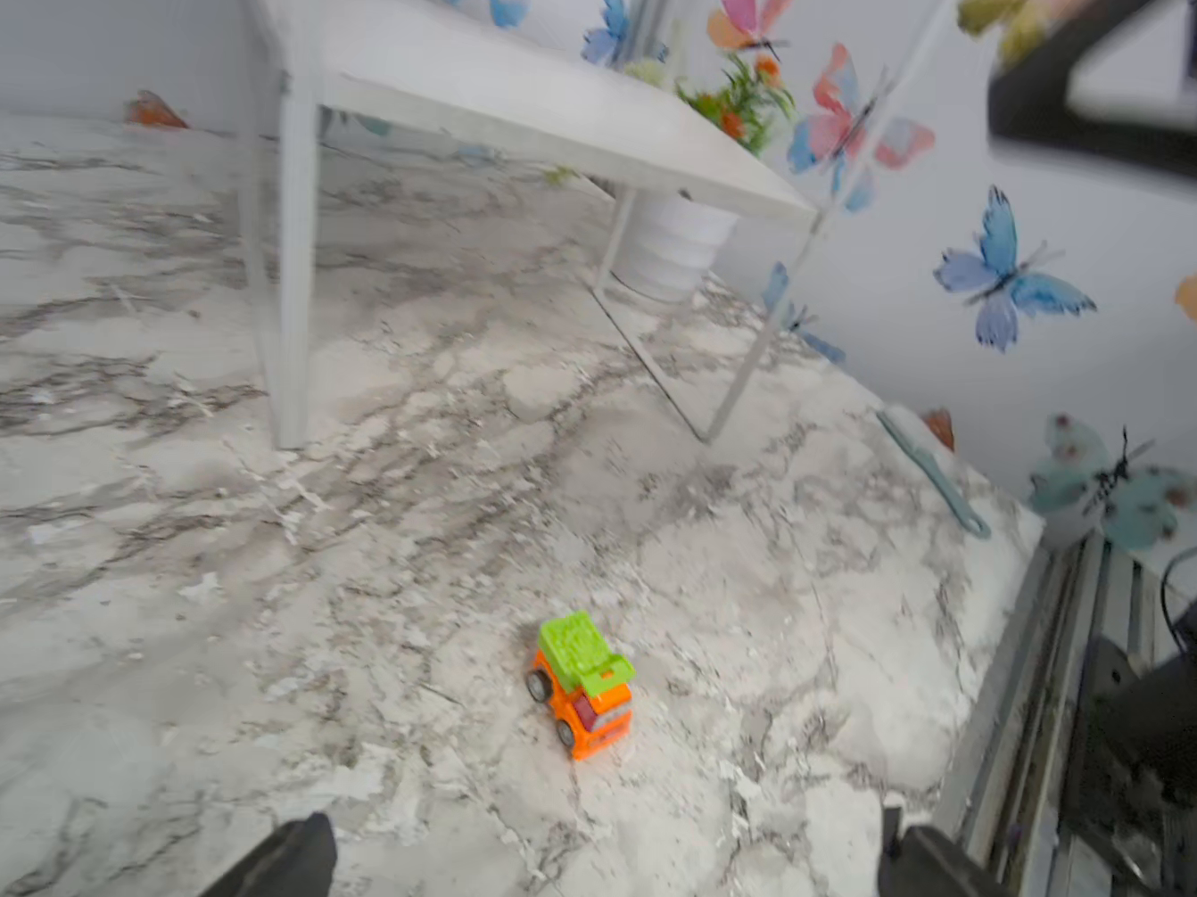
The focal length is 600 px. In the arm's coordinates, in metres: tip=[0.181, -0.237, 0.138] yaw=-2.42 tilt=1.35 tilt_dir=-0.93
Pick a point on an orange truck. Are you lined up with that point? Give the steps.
Orange truck: pixel (579, 677)
Going straight down, the gripper lands: below the image
Error right in the image ~ 0.024 m
Error up in the image ~ 0.096 m
Image right, in the arm's axes = (cos(yaw), sin(yaw)) = (cos(-2.42), sin(-2.42)) = (-0.751, -0.661)
Image up, in the arm's axes = (-sin(yaw), cos(yaw)) = (0.661, -0.751)
Move = error right * image right + error up * image up = 0.024 * (-0.751, -0.661) + 0.096 * (0.661, -0.751) = (0.045, -0.088) m
New position = tip + move = (0.181, -0.237) + (0.045, -0.088) = (0.226, -0.325) m
Length of the move = sqrt(0.045**2 + (-0.088)**2) = 0.099 m
Lined up (within 0.02 m)? 0.099 >= 0.02, so no
